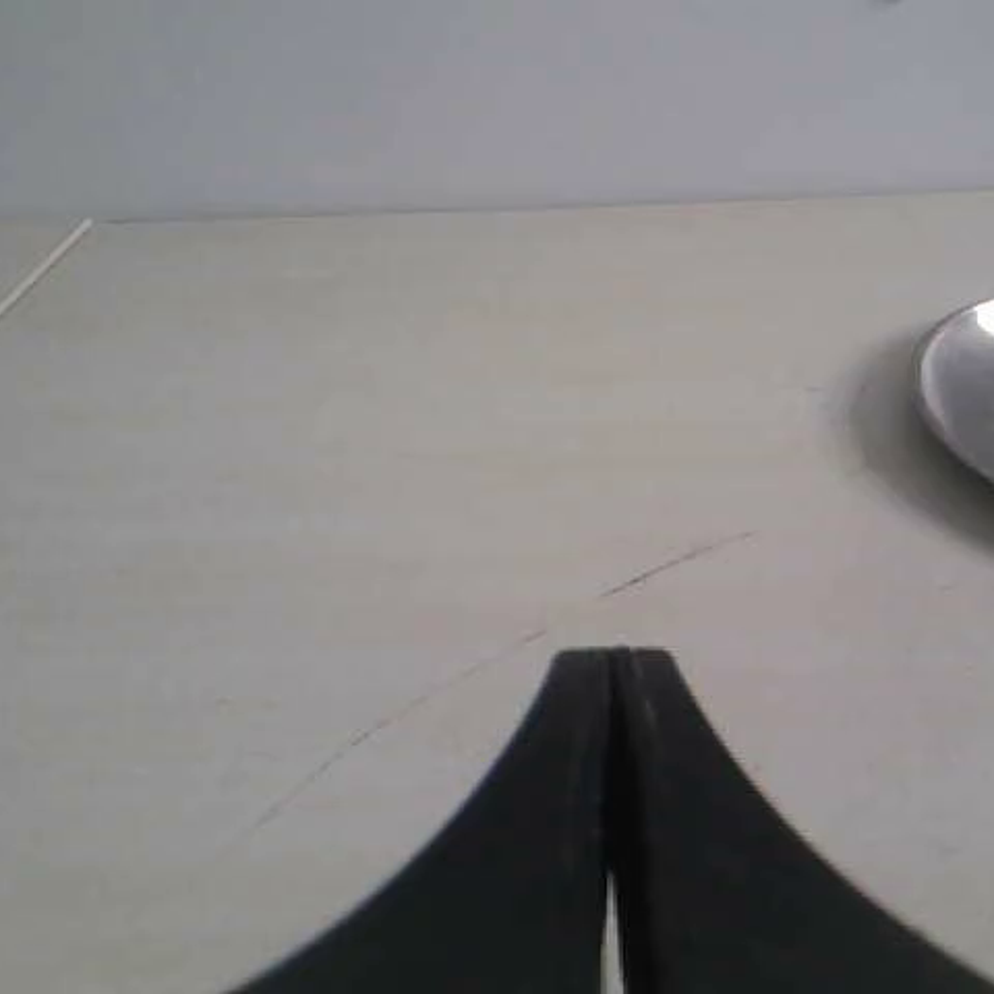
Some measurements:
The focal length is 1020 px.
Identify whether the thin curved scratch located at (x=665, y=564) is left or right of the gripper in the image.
Right.
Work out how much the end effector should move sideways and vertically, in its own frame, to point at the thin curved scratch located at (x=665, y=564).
2.0 centimetres to the right and 10.4 centimetres down.
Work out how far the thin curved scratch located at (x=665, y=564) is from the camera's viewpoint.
Approx. 38.6 centimetres.
